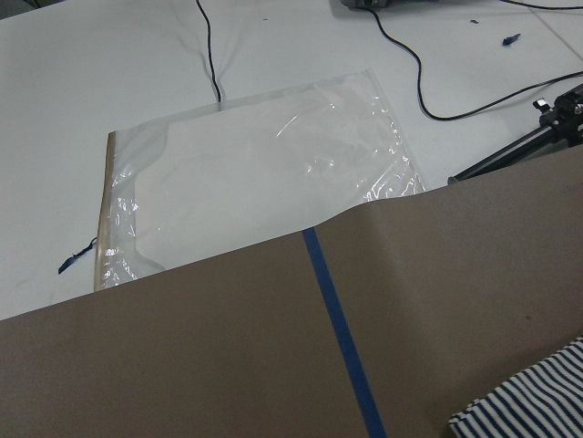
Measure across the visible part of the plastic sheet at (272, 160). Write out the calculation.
True span ≈ 37.6 cm
Opposite edges: (101, 212), (396, 124)
Apparent span = √((396 − 101)² + (212 − 124)²) = 308 px
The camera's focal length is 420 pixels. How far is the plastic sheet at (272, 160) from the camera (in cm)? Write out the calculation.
Depth = focal length × true span ÷ apparent span = 420 × 37.6 ÷ 308 = 51.3 cm
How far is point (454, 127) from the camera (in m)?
0.515
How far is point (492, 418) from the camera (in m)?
0.245
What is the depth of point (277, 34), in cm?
65.4
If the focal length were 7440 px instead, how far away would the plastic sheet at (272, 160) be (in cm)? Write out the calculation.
Depth = focal length × true span ÷ apparent span = 7440 × 37.6 ÷ 308 = 908.3 cm
